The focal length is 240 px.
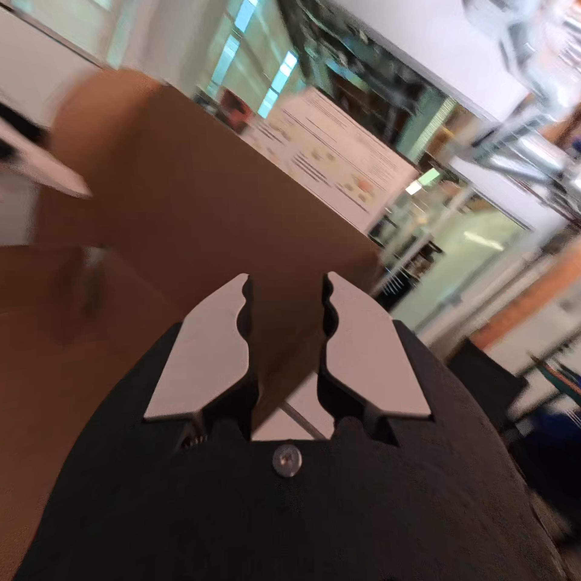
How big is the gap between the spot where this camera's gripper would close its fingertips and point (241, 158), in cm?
19.0

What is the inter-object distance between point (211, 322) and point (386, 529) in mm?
75

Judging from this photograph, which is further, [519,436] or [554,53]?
[519,436]

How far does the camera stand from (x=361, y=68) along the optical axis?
351.3 cm

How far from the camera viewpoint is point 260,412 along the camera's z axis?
24.0cm

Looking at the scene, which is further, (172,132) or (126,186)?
(126,186)

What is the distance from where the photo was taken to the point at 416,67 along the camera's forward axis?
217.0 centimetres

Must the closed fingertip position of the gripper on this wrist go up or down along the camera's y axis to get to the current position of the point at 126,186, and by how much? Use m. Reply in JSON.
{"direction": "up", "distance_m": 0.127}

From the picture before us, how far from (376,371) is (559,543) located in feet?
11.330

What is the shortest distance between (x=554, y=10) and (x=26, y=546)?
310.7 centimetres

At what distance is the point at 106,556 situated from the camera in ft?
0.128

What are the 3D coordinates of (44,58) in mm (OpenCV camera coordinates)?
(-2063, -1939, 2040)

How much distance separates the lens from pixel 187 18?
7.847 feet

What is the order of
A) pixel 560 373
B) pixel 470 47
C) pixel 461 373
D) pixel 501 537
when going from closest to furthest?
pixel 501 537 → pixel 461 373 → pixel 560 373 → pixel 470 47

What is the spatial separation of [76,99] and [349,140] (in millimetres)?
424

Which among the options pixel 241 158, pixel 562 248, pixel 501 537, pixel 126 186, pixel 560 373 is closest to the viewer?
pixel 501 537

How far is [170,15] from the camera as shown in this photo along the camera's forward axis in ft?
7.940

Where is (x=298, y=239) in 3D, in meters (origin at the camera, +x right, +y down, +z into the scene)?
(0.008, -0.056, 0.268)

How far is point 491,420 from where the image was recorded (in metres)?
1.033

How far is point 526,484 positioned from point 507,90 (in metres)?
3.269

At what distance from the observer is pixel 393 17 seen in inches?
82.15

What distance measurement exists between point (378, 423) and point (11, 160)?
0.291 m

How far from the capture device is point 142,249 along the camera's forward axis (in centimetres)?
34.5

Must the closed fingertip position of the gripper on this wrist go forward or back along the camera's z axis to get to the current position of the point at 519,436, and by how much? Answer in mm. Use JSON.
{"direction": "forward", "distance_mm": 2170}

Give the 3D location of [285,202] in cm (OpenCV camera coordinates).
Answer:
(-0.5, -9.5, 26.2)

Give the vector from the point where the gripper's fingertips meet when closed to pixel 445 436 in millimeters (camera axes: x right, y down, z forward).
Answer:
(37, 42, -87)

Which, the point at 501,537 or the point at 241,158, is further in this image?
the point at 241,158
